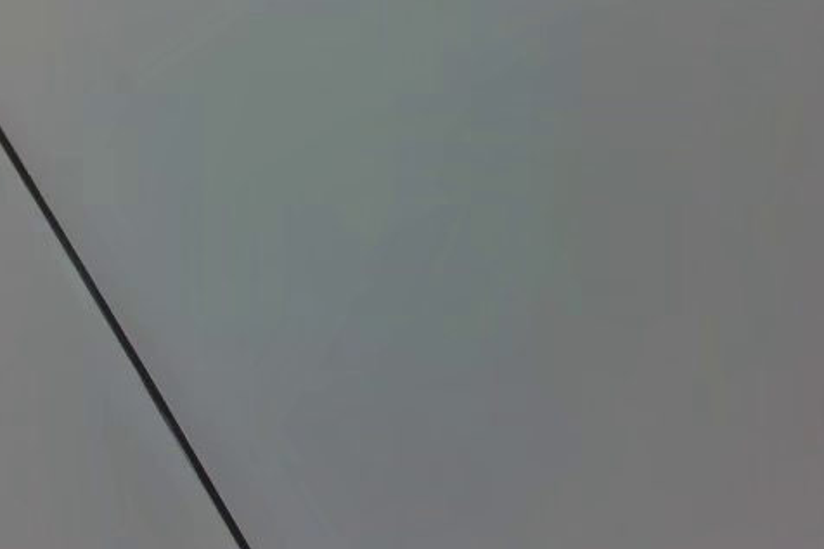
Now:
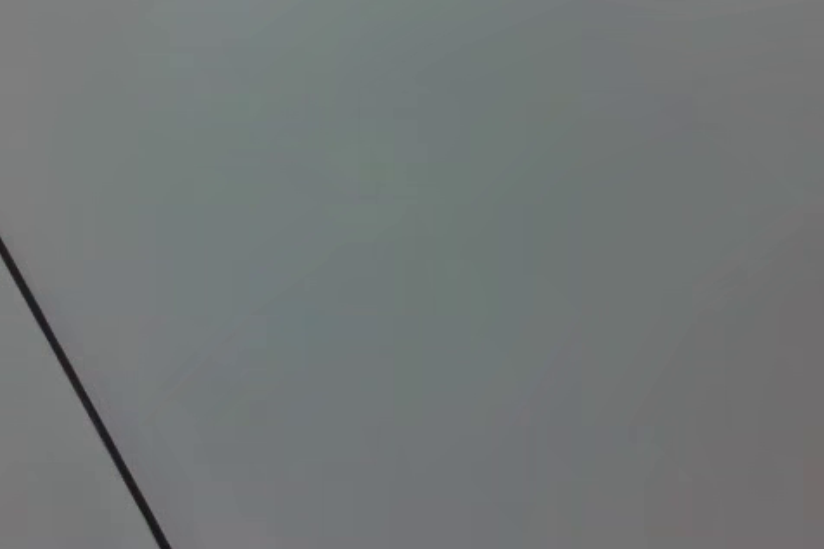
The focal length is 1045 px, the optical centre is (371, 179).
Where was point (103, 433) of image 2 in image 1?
[94, 292]
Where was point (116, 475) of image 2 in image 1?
[109, 331]
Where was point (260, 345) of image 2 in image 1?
[245, 207]
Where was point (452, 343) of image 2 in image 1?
[434, 203]
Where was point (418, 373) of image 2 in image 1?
[400, 232]
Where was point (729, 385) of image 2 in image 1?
[707, 240]
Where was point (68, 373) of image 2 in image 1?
[58, 235]
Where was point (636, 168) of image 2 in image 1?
[625, 23]
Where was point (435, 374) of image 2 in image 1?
[417, 234]
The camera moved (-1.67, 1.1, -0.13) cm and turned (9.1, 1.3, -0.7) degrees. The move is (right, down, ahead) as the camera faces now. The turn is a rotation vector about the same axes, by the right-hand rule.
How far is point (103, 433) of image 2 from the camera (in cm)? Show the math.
Same point in image 1: (94, 292)
Lens distortion: small
Corrected for the turn = (94, 292) rotated by (-9.1, -1.3, 0.7) degrees = (57, 462)
Parallax in x = 57 - 103 = -46 px
Pixels from centre = 57 - 371 = -314 px
Depth = (focal length * move right - pixels from centre * move ahead) / parallax = (1045 * (-1.67) - (-314) * (-0.13)) / (-46) = (-1745.15 - 40.82) / (-46) = -1785.97 / (-46) = 38.8 cm
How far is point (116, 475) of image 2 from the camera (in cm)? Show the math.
Same point in image 1: (109, 331)
Lens distortion: small
Corrected for the turn = (109, 331) rotated by (-9.1, -1.3, 0.7) degrees = (70, 504)
Parallax in x = 70 - 116 = -46 px
Pixels from centre = 70 - 371 = -301 px
Depth = (focal length * move right - pixels from centre * move ahead) / parallax = (1045 * (-1.67) - (-301) * (-0.13)) / (-46) = (-1745.15 - 39.13) / (-46) = -1784.28 / (-46) = 38.8 cm
